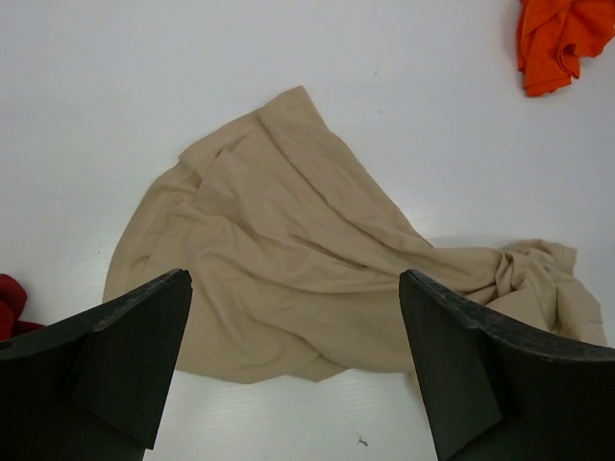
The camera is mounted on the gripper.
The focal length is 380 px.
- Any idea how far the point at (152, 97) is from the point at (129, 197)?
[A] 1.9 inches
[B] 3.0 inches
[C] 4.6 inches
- C
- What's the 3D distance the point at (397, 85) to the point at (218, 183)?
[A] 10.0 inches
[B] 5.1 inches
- A
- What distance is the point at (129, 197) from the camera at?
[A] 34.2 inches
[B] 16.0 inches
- B
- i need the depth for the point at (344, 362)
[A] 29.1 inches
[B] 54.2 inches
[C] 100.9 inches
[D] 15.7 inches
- D
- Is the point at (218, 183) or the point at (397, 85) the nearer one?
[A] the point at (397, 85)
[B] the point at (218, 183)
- B
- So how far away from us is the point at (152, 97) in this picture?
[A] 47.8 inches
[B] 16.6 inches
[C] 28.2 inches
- B
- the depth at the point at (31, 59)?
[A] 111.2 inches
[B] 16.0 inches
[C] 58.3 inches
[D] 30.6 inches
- B
